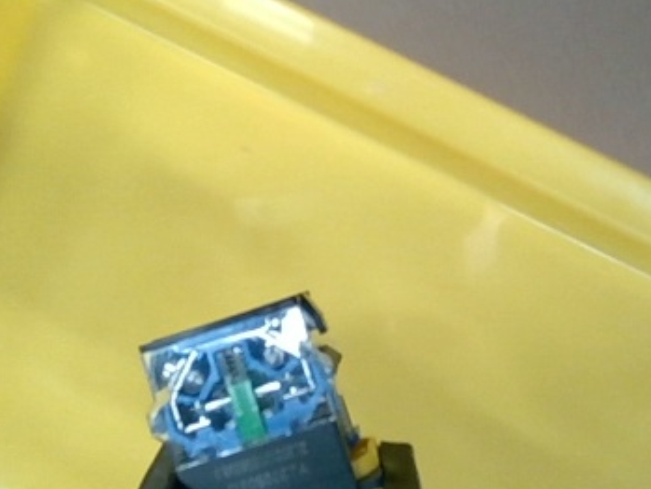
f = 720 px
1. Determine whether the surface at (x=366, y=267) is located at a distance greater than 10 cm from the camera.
Yes.
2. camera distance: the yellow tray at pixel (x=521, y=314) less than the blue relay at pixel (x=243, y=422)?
No.
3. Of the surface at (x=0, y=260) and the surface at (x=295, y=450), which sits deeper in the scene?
The surface at (x=0, y=260).
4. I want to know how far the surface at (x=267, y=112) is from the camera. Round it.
~21 cm.
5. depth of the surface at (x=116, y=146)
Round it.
~22 cm.
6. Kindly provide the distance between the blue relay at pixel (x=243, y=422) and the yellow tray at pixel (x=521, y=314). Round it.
~11 cm.
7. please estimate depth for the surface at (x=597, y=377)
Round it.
~22 cm.
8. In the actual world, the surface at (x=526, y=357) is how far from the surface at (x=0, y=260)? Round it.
~17 cm.
